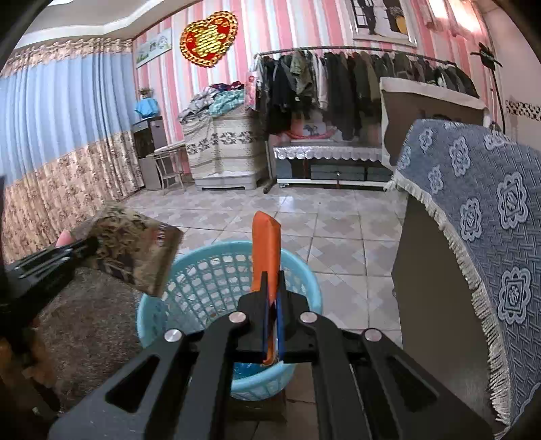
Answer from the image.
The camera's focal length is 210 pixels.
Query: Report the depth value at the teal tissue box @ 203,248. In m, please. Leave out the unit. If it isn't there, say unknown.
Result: unknown
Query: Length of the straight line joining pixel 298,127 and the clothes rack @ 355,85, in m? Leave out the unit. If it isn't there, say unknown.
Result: 0.83
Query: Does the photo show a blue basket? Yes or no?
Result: yes
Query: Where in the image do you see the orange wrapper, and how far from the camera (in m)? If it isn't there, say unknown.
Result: 265,247, 0.13 m
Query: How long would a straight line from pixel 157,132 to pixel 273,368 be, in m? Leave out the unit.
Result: 3.02
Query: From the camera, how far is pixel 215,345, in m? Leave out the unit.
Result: 0.06
